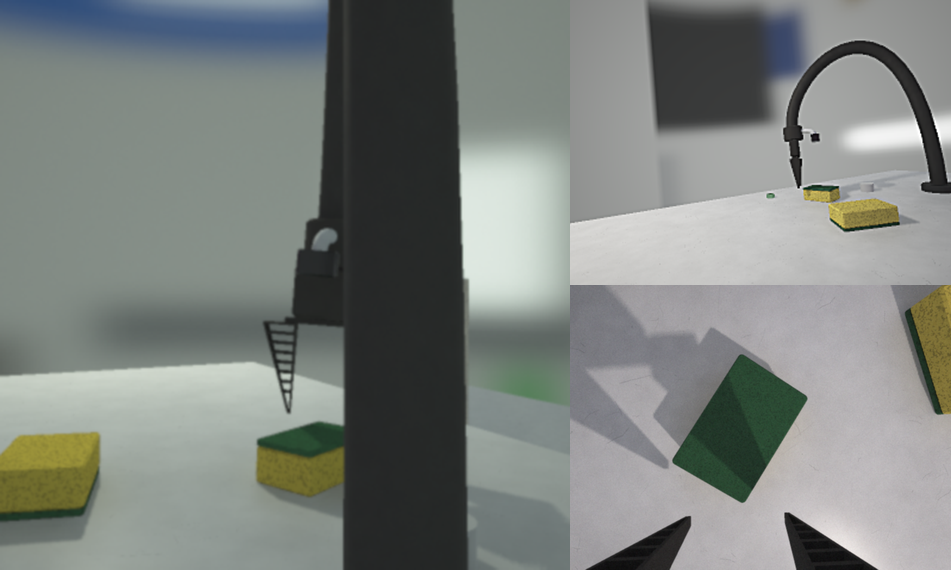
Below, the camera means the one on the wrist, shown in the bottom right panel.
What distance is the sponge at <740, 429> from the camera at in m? 0.140
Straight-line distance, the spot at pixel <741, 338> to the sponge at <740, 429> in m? 0.093
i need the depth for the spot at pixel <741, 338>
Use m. 0.178
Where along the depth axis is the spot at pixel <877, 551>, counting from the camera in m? 0.191
